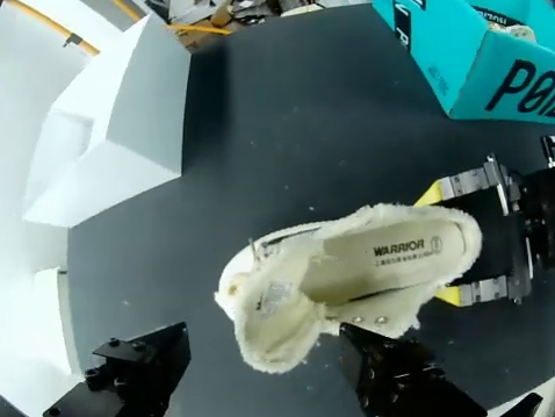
Could you estimate how much farther the surface at (161, 309) is from the camera than the surface at (319, 385) (mm)?

81

Checking: how far is the surface at (131, 333) from my camera right now (mm)?

311

the depth at the surface at (197, 350) (mm)?

272

Guess how far the surface at (361, 253) is from the lens. In mm, please.

225

How far from the camera would you say the surface at (60, 257) is (mm)?

839

What is the depth value of the surface at (351, 137) (mm)?

277

What's the distance between the surface at (60, 257) and the surface at (131, 333) (mm)?

978

dist the surface at (319, 385) to the surface at (161, 309) (mm)?

237

